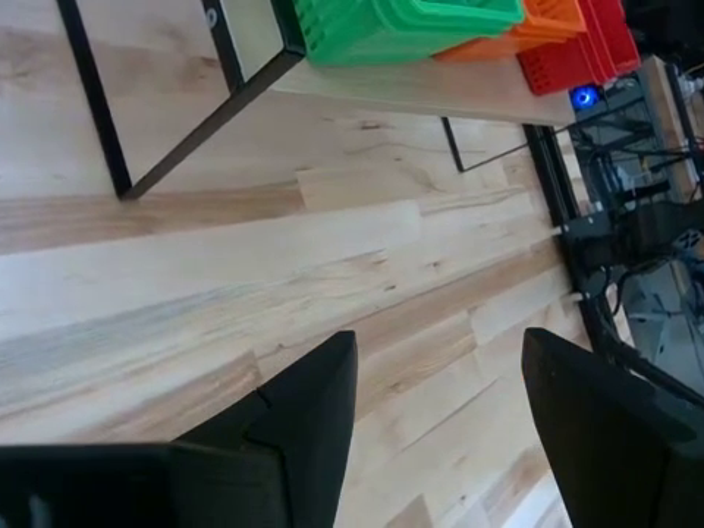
Between the point at column 465, row 423 and the point at column 24, row 236, what's closest to the camera?
=> point at column 24, row 236
Please tell me the depth of the point at column 477, row 33 as seen from the camera. In inches, please. Number only.
=> 9.2
Check which of the point at column 389, row 368 and the point at column 63, row 418 is farther from the camera.
=> point at column 389, row 368
depth from camera for the point at column 52, row 93
In inches, please. Number only.
=> 11.7
In this photo, does the point at column 28, row 437 lie less than 17 inches from the point the shot was taken from? Answer yes or no.
=> Yes
What is the direct line distance between the point at column 465, row 423 and the point at column 24, row 236? In inches, please. Number only.
=> 15.7
